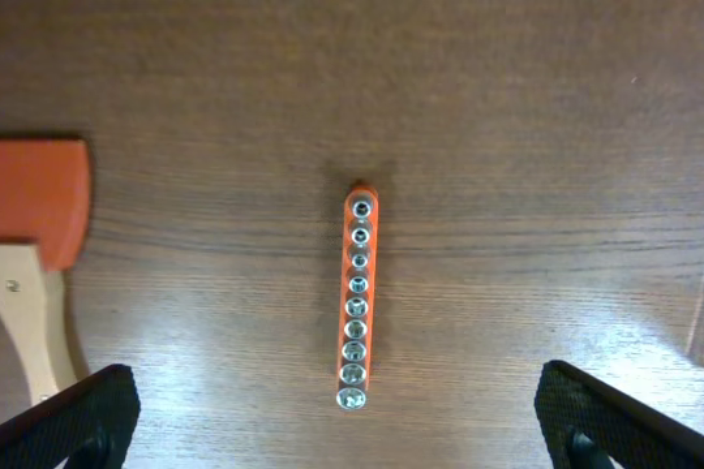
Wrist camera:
**Is the gripper's right side, from the camera's view, the side facing the beige handle?**
no

**For the orange scraper to switch to the other side of the gripper, must it move left or right in the camera's view?**
right

**Reading the image from its top edge downward, does the orange scraper come before the beige handle?**
yes

**Discarding the one that sits higher in the picture, which of the beige handle or the orange scraper is kept?**
the beige handle

**To get the beige handle out of the picture by the longest sideways route, do I slide it left or right?**
right

**If you ran np.flipud on the photo, which side would the orange scraper appear on, left or right?**
left

